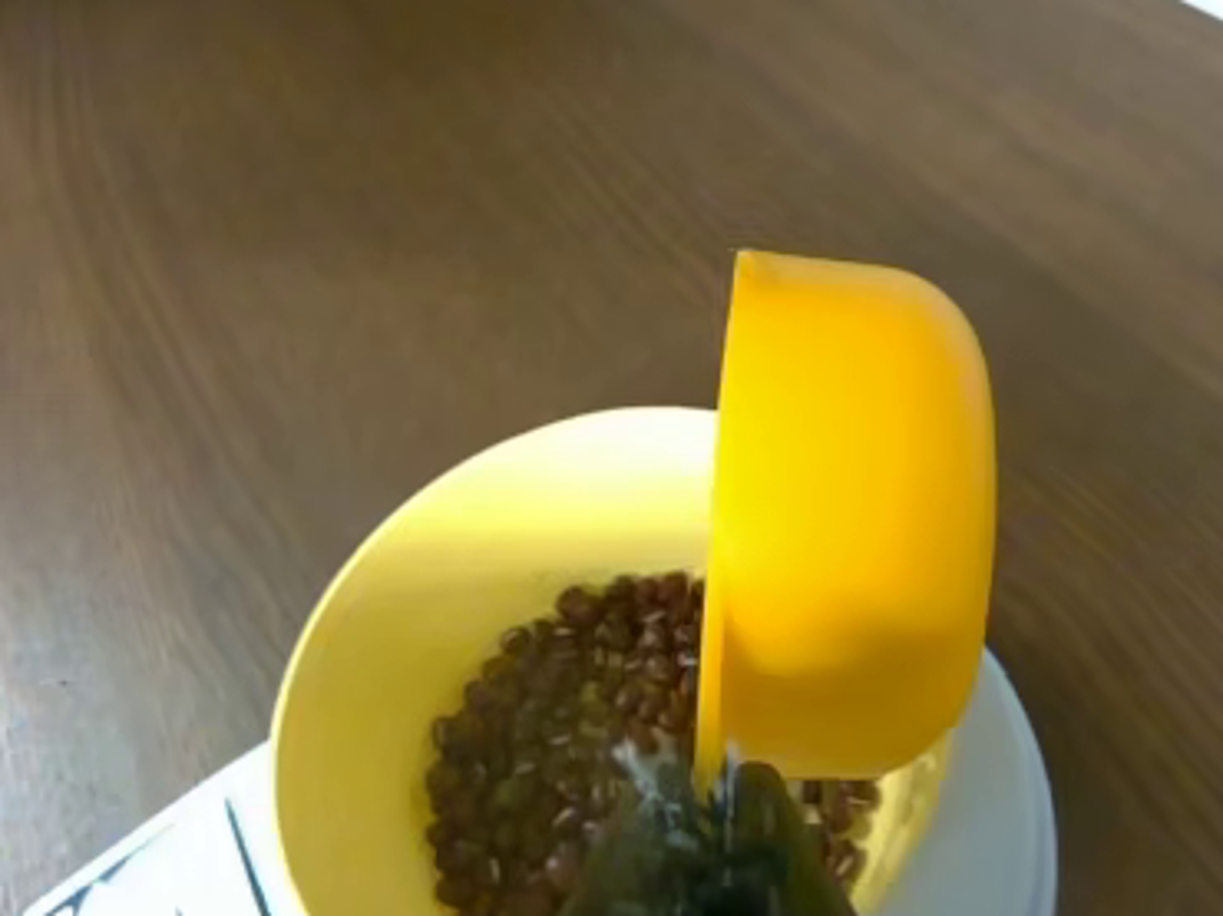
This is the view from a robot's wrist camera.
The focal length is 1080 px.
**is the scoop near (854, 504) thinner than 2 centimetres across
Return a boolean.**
false

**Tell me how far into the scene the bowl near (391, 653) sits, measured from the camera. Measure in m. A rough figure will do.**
0.22

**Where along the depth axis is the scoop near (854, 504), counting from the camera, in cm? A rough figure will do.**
11

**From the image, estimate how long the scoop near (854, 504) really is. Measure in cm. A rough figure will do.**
6

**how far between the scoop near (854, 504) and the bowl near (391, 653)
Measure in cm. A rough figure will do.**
14

